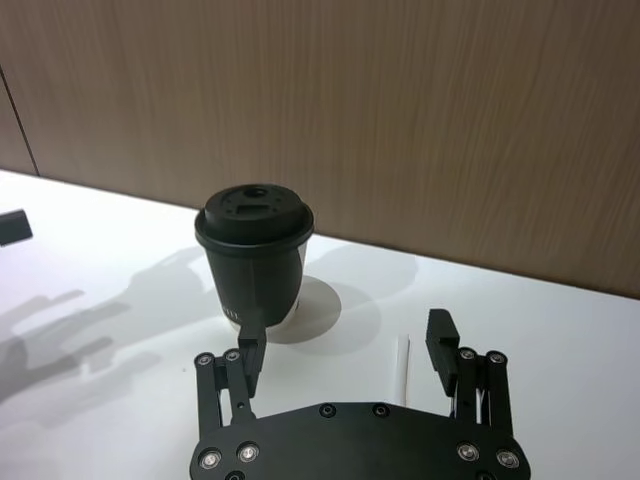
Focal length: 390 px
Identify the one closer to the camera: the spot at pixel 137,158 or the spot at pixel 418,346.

The spot at pixel 418,346 is the nearer one.

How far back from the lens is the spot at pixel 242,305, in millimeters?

301 mm, roughly.

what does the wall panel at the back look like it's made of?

It looks like wood or a wood-grain laminate.

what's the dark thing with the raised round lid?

a takeaway coffee cup

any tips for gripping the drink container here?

Grip it gently around the sides and keep it upright, since it could crush or spill.

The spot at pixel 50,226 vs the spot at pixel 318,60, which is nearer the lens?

Closer: the spot at pixel 318,60

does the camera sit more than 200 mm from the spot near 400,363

yes

